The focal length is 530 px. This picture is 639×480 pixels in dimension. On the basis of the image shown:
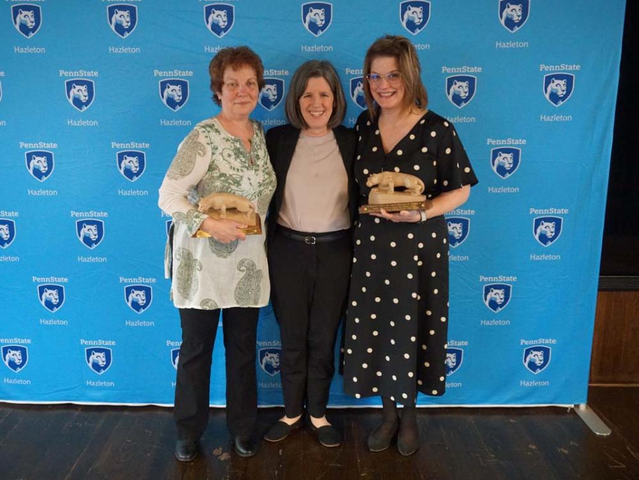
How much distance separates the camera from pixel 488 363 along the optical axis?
2.67 metres

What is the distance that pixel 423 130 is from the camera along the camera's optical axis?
2061mm

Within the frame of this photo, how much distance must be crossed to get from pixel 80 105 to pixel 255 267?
1159mm

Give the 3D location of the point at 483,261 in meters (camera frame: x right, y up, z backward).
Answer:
(0.80, -0.10, -2.56)

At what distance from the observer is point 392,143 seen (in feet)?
6.93

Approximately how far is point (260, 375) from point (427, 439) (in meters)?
0.87

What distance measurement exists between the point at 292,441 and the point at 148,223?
1.22 m

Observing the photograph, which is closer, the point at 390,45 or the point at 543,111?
the point at 390,45

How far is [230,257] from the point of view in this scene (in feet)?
6.79

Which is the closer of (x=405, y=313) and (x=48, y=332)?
(x=405, y=313)

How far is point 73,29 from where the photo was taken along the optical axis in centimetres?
236

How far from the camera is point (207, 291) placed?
2.06 m

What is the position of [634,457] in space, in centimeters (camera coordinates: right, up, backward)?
(138, -95, -230)

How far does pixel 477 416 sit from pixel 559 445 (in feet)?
1.27

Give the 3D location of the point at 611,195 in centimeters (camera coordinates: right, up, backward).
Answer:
(181, 28, -326)

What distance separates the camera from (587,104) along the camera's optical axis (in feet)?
7.89

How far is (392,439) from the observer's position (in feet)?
7.86

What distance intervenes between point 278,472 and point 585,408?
1.61 m

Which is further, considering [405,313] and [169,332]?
[169,332]

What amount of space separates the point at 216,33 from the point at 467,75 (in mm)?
1147

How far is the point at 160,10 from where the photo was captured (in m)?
2.33
